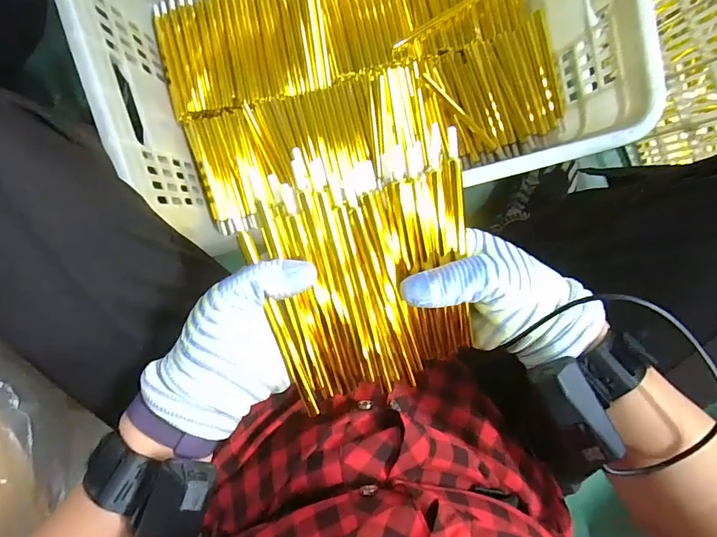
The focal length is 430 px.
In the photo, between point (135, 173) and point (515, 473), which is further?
point (135, 173)

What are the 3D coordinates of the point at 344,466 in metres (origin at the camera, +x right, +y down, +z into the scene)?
(-0.010, 0.143, 0.312)

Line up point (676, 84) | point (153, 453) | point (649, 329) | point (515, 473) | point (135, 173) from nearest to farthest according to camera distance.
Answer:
point (153, 453)
point (649, 329)
point (515, 473)
point (135, 173)
point (676, 84)

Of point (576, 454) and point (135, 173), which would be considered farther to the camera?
point (135, 173)

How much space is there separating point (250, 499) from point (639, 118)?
19.19 inches

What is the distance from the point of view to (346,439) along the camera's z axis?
1.089ft

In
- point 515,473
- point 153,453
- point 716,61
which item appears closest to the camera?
point 153,453

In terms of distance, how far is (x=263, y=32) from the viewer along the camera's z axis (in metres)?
0.57

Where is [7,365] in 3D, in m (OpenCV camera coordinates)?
(-0.262, 0.072, 0.322)

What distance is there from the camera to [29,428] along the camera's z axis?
329 mm

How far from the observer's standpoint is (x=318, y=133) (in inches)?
23.21

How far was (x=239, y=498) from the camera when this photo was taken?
0.34 m

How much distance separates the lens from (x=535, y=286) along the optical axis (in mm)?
287

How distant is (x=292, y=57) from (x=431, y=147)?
0.22 meters

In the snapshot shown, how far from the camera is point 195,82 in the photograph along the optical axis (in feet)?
1.86

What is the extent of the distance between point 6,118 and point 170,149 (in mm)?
271

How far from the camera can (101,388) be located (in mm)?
305

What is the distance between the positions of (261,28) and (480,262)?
0.47m

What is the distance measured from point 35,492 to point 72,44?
1.255 ft

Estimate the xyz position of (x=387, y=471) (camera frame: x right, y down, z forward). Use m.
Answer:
(0.021, 0.148, 0.314)

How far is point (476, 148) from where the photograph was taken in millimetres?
574

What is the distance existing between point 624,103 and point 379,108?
11.09 inches

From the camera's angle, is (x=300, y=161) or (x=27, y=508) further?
(x=27, y=508)
